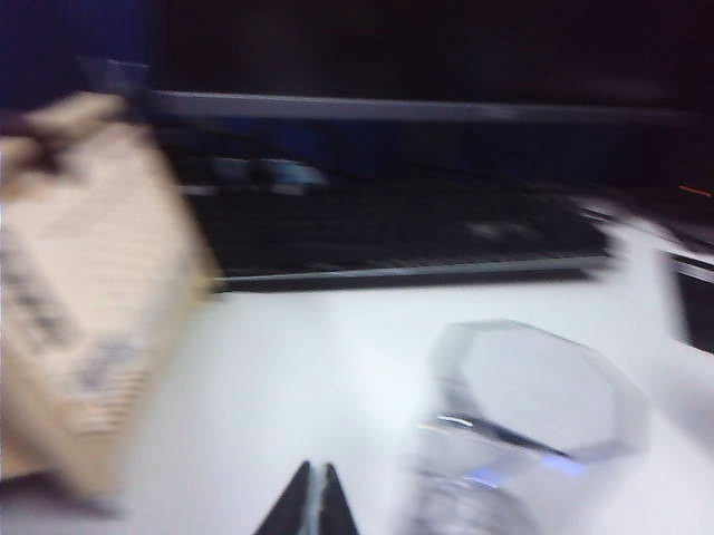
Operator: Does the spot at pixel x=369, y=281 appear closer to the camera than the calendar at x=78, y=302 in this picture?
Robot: No
